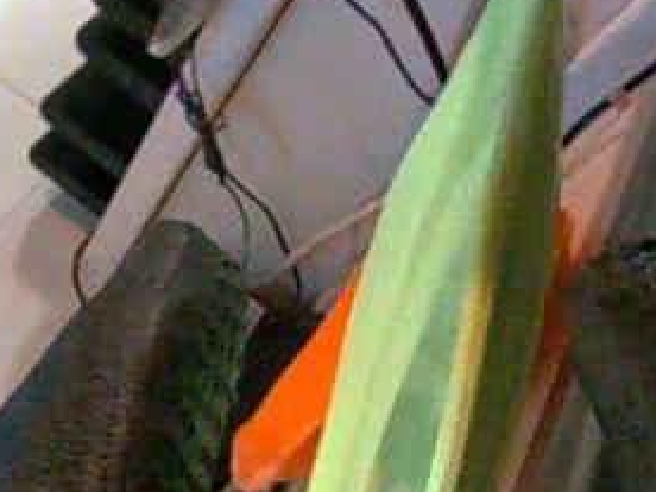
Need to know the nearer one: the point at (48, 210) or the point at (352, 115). the point at (352, 115)
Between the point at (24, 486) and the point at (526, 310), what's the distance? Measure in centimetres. ~6.8 centimetres
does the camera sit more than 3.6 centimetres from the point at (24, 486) yep
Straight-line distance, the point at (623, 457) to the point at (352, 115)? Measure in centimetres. ~58.9 centimetres
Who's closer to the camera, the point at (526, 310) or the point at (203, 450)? the point at (203, 450)
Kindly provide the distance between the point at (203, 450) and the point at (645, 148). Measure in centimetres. ~42.0 centimetres
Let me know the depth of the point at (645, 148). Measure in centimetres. ~45.9 centimetres
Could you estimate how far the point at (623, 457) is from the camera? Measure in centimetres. ~8.1 centimetres
